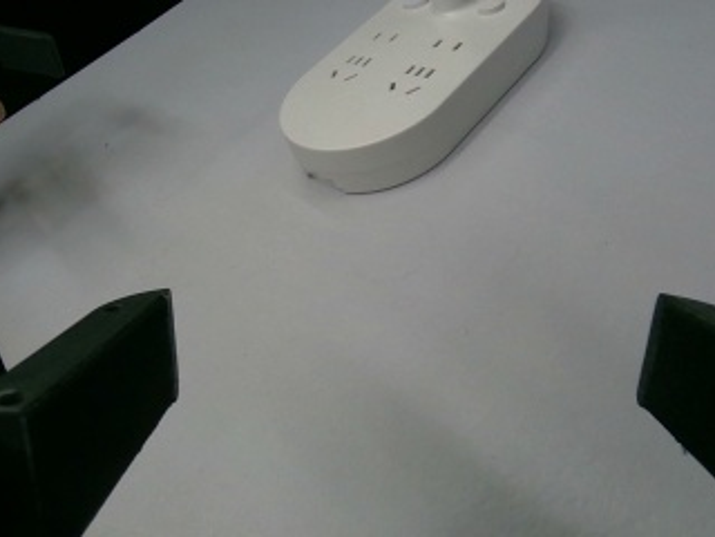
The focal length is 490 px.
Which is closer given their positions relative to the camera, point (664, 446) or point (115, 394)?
point (115, 394)

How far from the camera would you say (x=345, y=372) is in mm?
195

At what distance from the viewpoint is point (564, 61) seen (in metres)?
0.263

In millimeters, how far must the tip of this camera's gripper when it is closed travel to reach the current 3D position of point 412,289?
97

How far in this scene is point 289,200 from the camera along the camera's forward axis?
0.270m

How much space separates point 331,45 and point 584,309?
274 mm

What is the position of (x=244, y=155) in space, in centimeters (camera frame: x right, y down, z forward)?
(-7.2, -7.2, 31.2)

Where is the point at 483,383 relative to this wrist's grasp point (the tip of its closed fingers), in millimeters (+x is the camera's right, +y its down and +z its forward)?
(36, 35, 61)

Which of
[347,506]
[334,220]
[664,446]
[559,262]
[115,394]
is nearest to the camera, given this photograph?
[115,394]

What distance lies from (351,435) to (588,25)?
0.258 metres

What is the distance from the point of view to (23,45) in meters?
0.302

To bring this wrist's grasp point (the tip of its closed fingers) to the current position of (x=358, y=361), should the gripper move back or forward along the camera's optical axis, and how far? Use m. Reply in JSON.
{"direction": "forward", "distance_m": 0.084}

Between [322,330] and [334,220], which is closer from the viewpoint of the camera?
[322,330]

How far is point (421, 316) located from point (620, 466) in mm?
85

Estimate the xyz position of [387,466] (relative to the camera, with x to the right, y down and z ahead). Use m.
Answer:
(0.010, 0.069, 0.168)

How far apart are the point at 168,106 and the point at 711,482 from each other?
0.407m

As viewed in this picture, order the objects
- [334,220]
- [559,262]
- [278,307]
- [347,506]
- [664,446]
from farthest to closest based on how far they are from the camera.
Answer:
[334,220] > [278,307] > [559,262] > [347,506] > [664,446]

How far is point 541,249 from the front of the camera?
0.198 m

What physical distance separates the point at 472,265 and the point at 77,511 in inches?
6.59

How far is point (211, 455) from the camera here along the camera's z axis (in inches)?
7.62

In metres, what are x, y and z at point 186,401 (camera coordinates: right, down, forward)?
(-0.075, 0.059, 0.213)

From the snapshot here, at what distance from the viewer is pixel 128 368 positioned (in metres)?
0.078

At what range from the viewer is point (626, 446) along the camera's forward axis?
147 mm

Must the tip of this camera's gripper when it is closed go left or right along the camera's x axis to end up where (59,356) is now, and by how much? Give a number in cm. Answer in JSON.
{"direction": "left", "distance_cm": 5.1}

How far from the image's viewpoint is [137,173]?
34.3 centimetres

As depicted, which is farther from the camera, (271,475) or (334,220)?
(334,220)

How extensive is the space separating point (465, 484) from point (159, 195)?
0.847ft
